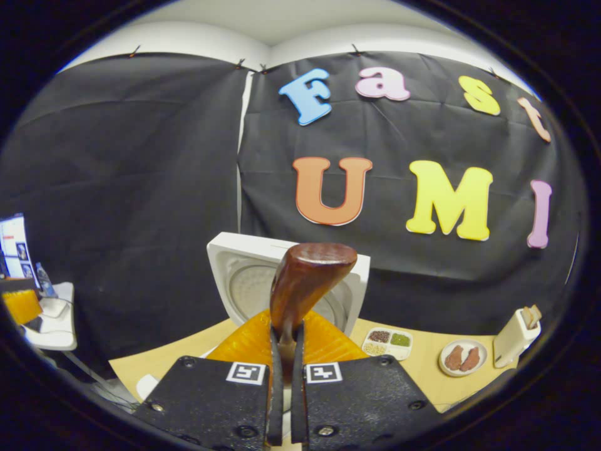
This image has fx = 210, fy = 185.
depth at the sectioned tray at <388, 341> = 48.9 centimeters.
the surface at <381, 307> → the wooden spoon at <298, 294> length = 78.6 centimeters.
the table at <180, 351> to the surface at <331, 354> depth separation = 31.4 centimeters.
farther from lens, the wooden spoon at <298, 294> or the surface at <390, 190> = The surface at <390, 190>.
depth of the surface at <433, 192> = 62.1 centimeters.
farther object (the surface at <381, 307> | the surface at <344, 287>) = The surface at <381, 307>.
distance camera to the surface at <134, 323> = 68.4 centimeters.
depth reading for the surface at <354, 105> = 68.0 centimeters.
